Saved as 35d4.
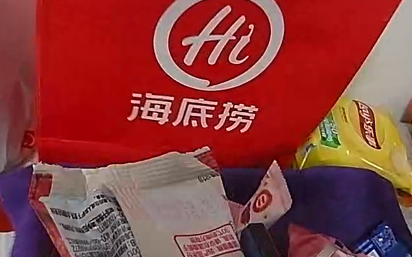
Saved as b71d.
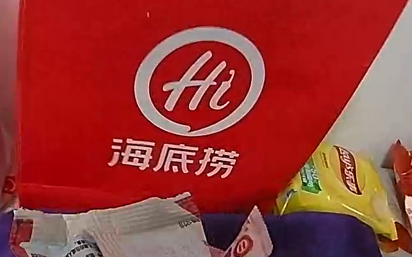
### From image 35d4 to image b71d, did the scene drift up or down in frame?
Down.

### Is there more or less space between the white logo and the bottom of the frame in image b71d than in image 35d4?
Less.

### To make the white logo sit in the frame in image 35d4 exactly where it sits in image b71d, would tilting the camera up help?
Yes.

